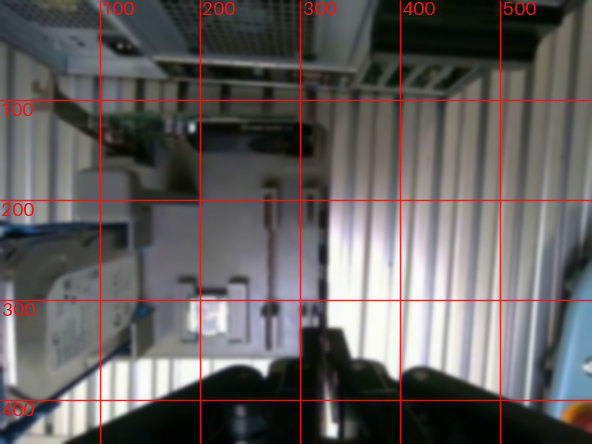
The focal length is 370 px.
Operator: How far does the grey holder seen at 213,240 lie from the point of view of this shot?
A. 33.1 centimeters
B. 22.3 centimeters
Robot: A
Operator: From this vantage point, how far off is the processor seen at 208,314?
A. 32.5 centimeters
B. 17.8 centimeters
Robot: A
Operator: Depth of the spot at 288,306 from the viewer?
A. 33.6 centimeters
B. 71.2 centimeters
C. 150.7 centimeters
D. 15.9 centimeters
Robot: A
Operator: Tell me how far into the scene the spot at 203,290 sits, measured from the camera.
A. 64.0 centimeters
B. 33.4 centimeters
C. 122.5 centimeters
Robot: B
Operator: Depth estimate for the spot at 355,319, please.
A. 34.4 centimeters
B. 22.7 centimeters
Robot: A
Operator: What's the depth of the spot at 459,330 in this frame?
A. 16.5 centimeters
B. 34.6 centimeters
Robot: B
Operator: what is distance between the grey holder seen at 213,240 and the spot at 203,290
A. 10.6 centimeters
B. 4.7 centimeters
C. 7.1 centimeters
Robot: B
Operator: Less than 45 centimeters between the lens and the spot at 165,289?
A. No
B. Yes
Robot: B
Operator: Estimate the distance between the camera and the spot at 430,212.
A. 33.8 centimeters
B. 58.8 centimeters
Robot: A
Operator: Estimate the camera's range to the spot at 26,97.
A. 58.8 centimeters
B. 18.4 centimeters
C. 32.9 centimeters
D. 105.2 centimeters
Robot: C
